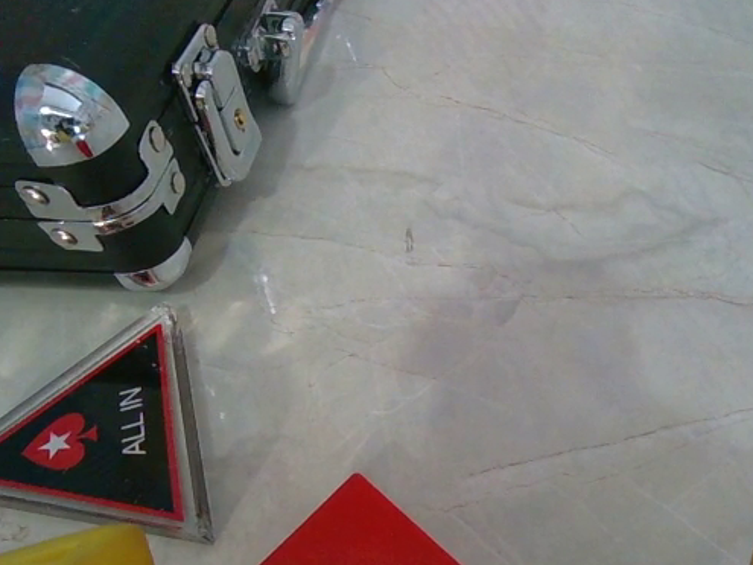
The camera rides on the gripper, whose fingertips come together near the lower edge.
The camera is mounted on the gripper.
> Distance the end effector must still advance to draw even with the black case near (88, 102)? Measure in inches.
2.7 in
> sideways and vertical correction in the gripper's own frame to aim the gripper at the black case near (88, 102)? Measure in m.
Left by 0.078 m, up by 0.061 m
